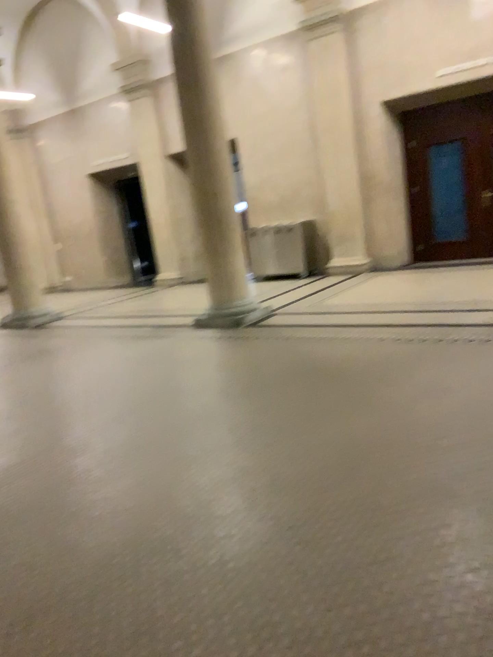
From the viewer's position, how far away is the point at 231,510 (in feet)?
8.41

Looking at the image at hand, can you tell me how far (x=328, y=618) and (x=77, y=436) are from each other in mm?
2486

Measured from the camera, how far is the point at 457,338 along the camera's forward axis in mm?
4820

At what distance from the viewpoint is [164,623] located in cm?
189

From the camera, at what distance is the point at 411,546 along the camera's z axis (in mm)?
2119

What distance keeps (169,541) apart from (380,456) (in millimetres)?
1176

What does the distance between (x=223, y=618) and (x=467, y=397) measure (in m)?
2.28

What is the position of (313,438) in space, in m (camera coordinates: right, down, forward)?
(0.40, 0.69, 3.23)

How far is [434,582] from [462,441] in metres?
1.17

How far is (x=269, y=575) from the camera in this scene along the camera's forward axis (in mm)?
2074

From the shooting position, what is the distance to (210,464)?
3.08 m

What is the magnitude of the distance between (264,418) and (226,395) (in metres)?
0.67

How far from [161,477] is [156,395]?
1.55m

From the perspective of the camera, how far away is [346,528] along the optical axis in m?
2.29

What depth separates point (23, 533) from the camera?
8.69ft

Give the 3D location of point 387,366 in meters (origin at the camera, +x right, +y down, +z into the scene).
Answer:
(1.13, 0.36, 4.36)

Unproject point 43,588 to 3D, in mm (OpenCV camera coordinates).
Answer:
(-812, 1073, 2203)

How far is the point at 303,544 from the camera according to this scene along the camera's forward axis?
2.23 meters
